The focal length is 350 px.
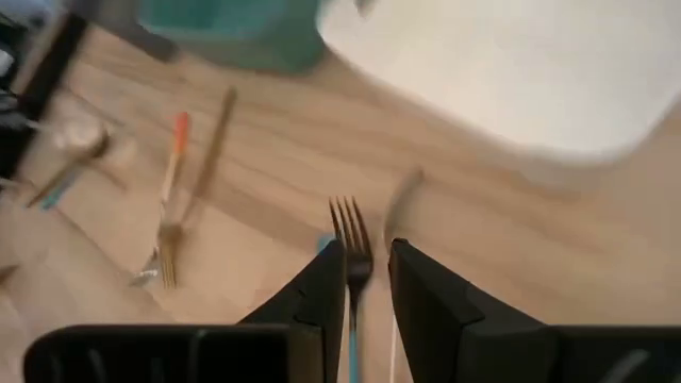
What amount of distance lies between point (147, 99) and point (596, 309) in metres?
0.509

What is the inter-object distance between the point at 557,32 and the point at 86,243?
0.526 m

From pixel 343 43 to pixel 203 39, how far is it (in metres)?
0.133

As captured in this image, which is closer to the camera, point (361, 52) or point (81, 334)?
point (81, 334)

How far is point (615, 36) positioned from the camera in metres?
0.209

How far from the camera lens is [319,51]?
32.1 centimetres

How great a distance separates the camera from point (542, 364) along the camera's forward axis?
41 millimetres

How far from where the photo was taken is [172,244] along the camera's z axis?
1.155ft

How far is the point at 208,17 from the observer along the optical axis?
1.272 feet

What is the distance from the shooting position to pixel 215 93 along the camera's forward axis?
0.389 m

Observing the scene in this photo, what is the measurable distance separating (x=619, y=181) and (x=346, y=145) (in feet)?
0.602

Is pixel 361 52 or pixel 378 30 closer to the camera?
pixel 361 52

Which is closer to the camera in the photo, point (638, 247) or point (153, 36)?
point (638, 247)

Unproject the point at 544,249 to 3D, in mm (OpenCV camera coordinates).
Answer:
(122, 33, 203)

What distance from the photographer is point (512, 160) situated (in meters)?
0.225

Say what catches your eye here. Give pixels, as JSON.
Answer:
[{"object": "blue-handled fork", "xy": [351, 261]}]

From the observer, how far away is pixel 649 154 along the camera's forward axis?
0.192 meters

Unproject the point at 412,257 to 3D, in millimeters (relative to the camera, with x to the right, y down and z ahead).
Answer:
(19, 17, 90)
